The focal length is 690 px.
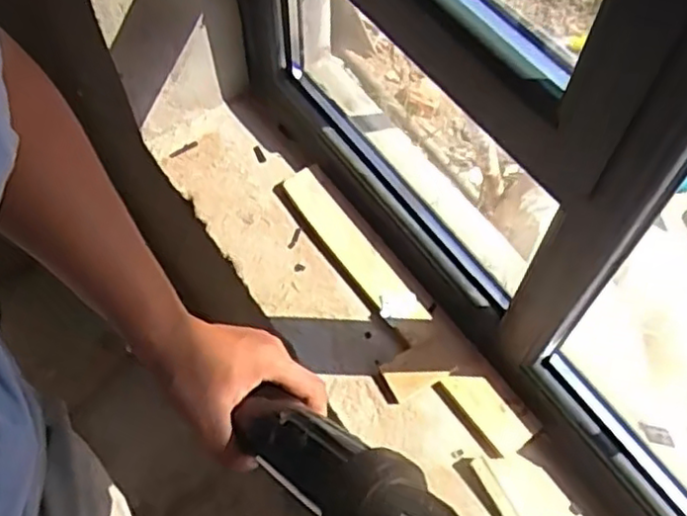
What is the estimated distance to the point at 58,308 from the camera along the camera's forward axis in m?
1.599

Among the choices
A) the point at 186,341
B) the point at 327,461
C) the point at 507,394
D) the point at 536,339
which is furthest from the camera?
the point at 507,394

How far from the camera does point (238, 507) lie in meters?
1.574

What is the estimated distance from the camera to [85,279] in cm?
49.3

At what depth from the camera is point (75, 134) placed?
0.478 metres

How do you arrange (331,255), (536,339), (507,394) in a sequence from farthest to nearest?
(331,255) → (507,394) → (536,339)

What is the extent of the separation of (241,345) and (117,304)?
93 mm

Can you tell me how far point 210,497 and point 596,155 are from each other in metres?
1.277

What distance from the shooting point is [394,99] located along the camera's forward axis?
2.380 meters

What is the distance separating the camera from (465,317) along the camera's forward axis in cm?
98.4

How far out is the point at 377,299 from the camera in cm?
102.7

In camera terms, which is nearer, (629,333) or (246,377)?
(246,377)

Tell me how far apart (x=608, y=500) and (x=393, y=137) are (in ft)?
2.138

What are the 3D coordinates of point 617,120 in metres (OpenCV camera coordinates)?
(0.225, -0.113, 0.565)

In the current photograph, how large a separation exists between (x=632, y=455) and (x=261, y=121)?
0.777 m

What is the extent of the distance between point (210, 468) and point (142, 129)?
0.832m

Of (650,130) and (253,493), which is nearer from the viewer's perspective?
(650,130)

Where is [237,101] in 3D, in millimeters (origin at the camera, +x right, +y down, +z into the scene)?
(-185, -274, 1207)

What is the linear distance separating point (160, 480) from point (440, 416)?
0.891 meters

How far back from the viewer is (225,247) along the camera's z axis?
108.6cm

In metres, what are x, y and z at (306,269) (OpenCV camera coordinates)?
(-0.056, 0.017, 1.062)

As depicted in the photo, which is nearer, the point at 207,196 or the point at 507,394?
the point at 507,394

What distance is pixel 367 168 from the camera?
1.065 metres
